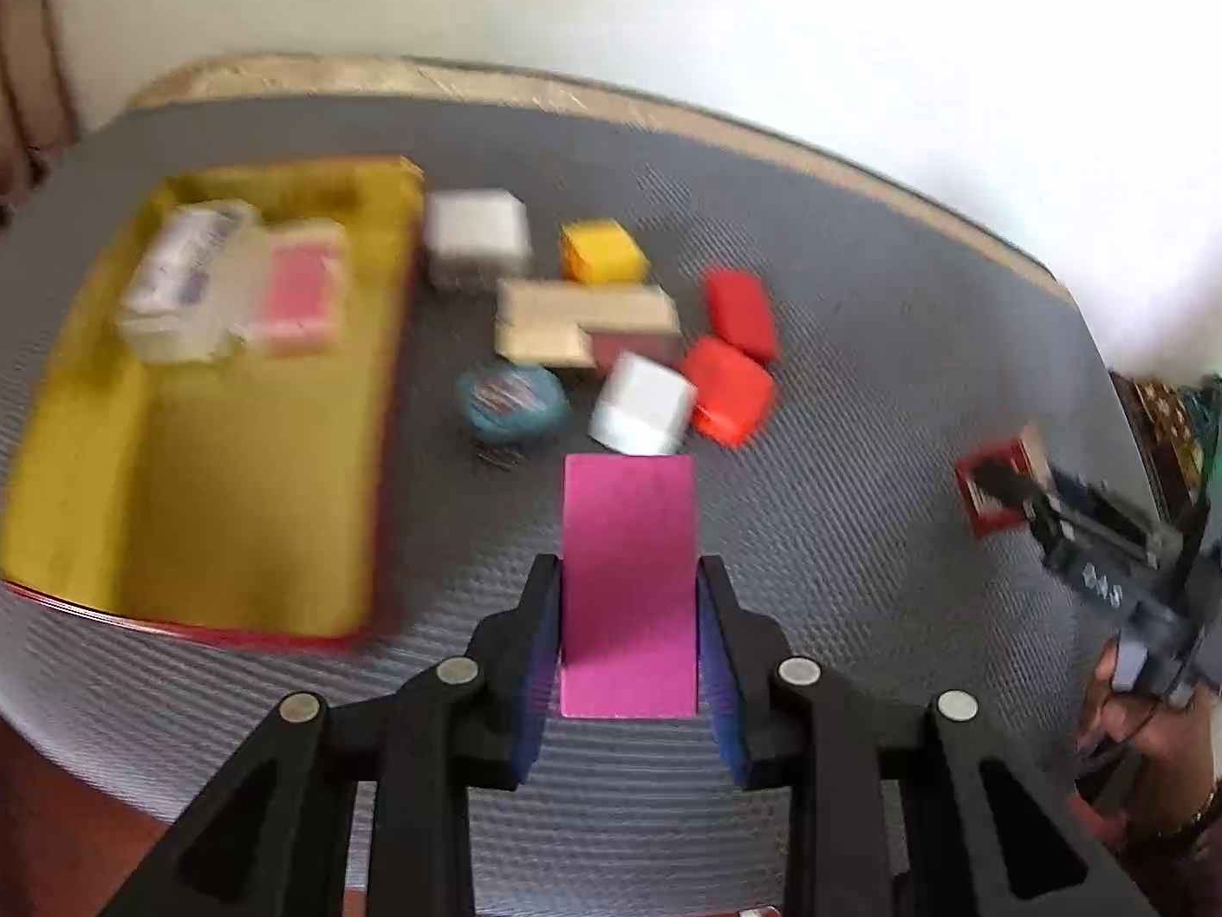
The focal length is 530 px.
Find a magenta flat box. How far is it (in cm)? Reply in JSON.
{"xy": [628, 567], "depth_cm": 11.3}
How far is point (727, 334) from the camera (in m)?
0.264
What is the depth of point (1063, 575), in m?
0.151
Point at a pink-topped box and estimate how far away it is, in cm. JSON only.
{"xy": [298, 288], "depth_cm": 21.7}
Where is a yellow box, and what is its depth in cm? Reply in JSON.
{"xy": [601, 252], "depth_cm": 25.4}
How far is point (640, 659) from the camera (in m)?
0.107
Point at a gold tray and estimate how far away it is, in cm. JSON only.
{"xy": [230, 513], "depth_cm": 17.5}
